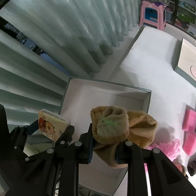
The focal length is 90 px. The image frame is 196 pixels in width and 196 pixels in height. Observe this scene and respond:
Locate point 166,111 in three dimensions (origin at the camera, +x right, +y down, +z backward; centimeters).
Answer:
(21.1, 4.0, -22.9)

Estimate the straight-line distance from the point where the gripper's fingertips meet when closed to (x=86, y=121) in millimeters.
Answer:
179

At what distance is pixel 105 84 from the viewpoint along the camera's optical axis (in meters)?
0.228

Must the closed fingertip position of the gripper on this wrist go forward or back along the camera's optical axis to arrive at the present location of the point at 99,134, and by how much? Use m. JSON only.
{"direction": "back", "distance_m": 0.041}

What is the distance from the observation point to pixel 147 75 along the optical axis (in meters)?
0.275

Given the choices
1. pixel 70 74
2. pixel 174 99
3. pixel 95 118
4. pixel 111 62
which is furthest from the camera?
pixel 111 62

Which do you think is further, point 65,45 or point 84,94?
point 65,45

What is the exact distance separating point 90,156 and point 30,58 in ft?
1.626

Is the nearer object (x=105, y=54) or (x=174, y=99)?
(x=174, y=99)

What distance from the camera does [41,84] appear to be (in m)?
0.487

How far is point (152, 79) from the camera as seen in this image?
267 mm

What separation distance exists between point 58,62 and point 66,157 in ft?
2.087

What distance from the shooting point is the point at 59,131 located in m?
0.145

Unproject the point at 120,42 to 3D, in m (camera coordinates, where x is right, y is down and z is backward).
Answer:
(0.281, -0.725, -1.033)

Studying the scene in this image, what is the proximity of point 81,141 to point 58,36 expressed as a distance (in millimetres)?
619

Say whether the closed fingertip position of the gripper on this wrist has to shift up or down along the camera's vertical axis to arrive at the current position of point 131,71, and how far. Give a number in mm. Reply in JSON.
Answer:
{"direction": "up", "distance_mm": 133}

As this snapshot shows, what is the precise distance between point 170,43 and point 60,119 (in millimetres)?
498

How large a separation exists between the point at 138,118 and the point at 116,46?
3.754ft

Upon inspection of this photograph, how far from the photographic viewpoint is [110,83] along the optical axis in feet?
0.714

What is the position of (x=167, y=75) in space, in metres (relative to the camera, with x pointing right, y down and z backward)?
(0.240, -0.084, -0.251)

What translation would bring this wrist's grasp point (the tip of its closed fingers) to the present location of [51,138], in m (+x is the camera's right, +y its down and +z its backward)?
(-0.094, 0.030, -0.019)

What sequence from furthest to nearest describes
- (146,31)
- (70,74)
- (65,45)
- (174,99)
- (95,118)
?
(70,74), (65,45), (146,31), (174,99), (95,118)

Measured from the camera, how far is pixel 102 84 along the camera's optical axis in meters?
0.243

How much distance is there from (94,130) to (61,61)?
60.7 cm

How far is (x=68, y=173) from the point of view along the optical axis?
0.044m

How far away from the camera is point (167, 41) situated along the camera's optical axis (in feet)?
0.917

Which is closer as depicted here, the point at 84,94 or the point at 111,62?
the point at 84,94
